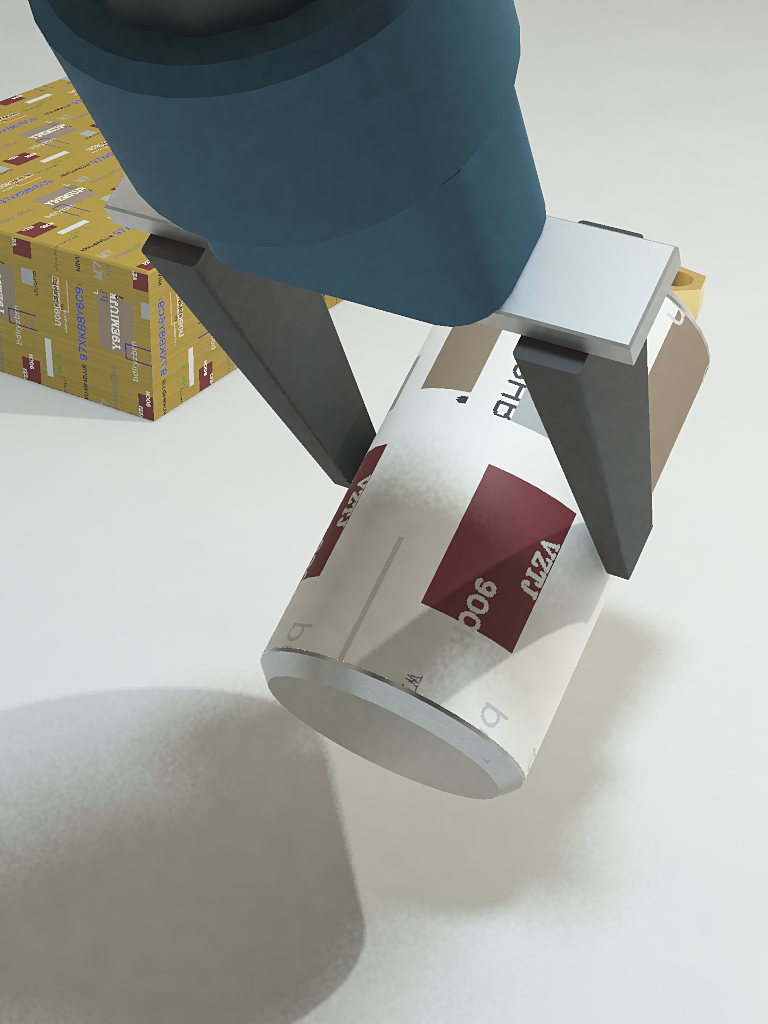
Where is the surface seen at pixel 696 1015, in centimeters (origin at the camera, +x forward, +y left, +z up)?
(38.6, -7.1, -11.5)

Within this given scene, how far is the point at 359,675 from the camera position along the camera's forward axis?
35.7 centimetres

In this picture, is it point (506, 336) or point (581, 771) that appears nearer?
point (506, 336)

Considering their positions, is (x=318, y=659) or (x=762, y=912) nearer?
(x=318, y=659)

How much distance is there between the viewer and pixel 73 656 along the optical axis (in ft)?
1.626

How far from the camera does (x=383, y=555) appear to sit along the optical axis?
1.209ft

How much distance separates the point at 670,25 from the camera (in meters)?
1.116

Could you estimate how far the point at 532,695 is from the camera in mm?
369

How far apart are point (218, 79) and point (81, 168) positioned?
0.469m

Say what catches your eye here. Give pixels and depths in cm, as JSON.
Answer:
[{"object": "can", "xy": [461, 568], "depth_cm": 36.4}]

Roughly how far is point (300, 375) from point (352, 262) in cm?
8.6

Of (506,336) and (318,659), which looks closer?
(318,659)

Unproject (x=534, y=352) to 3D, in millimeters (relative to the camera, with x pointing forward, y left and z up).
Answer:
(292, -26, 28)

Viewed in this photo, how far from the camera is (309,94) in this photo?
22.8 centimetres

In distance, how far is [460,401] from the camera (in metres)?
0.382

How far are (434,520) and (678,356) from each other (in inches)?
2.93

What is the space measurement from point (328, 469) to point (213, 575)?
140 millimetres

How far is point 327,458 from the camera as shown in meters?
0.396
